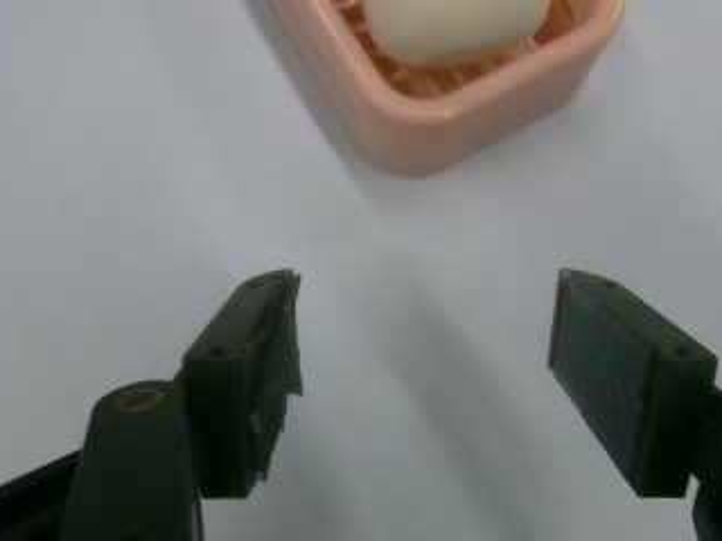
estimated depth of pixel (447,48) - 125 millimetres
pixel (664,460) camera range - 68 millimetres
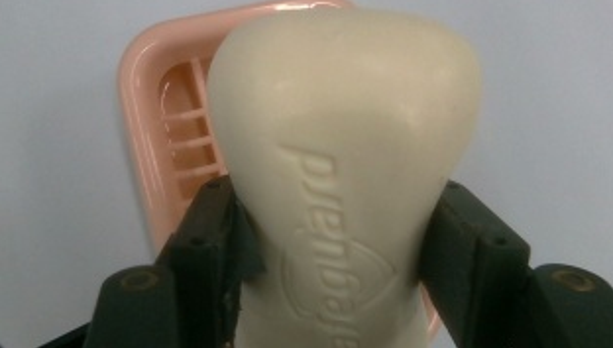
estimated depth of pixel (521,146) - 182 millimetres
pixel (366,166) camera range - 78 millimetres
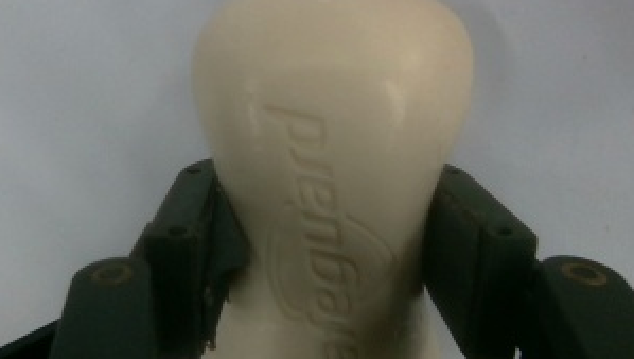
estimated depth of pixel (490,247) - 73 millimetres
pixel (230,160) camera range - 81 millimetres
